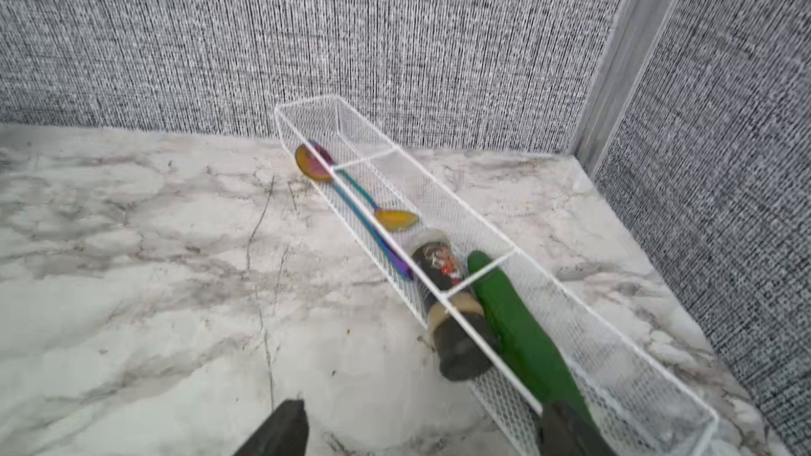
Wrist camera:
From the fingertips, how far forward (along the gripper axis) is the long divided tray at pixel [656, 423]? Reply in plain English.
In the pointing direction, the distance still to close between the jaws and the long divided tray at pixel [656, 423] is 0.08 metres.
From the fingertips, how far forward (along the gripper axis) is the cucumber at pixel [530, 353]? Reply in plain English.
In the pointing direction, the distance still to close between the jaws and the cucumber at pixel [530, 353] is 0.10 metres.
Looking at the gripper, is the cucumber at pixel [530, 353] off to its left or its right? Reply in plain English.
In this image, the cucumber at pixel [530, 353] sits on the gripper's right.
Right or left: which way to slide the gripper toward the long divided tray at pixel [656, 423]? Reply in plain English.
To line up with the long divided tray at pixel [656, 423], the gripper must shift right.
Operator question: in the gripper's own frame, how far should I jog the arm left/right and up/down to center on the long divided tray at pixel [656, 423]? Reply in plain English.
The alignment correction needed for the long divided tray at pixel [656, 423] in gripper coordinates is 0.15 metres right and 0.12 metres down.
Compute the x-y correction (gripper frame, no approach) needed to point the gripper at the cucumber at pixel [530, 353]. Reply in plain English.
To line the gripper up with the cucumber at pixel [530, 353] in its own frame, it should move 0.07 metres right and 0.08 metres down.
